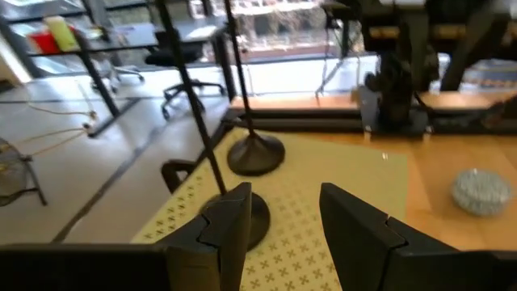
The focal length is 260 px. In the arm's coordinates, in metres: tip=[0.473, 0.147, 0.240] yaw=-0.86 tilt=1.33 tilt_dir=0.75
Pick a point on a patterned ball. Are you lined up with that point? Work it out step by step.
Patterned ball: pixel (481, 191)
Where the gripper would land, going straight down: below the image
Gap right in the image ≈ 0.260 m
Gap up in the image ≈ 0.176 m
Image right, in the arm's axes = (cos(yaw), sin(yaw)) = (cos(-0.86), sin(-0.86)) = (0.652, -0.758)
Image up, in the arm's axes = (-sin(yaw), cos(yaw)) = (0.758, 0.652)
Move = gap right × image right + gap up × image up = 0.260 × (0.652, -0.758) + 0.176 × (0.758, 0.652) = (0.303, -0.082) m
Target = tip + move = (0.473, 0.147) + (0.303, -0.082) = (0.776, 0.065) m
Length of the move = √(0.303² + (-0.082)²) = 0.314 m
Lined up (within 0.02 m)? 0.314 ≥ 0.02, so no
